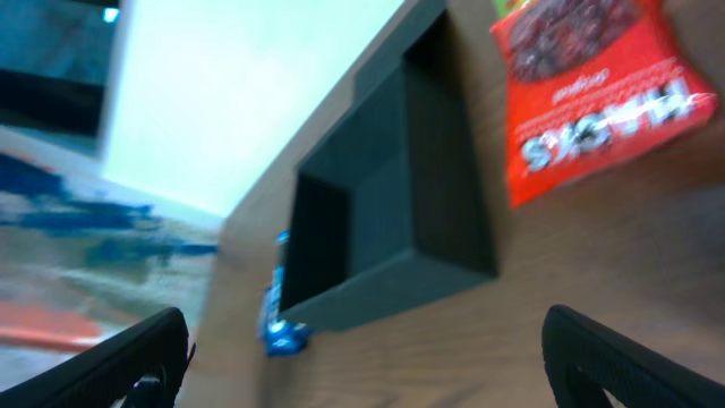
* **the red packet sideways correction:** 5.5in to the right
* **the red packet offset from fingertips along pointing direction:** 5.6in
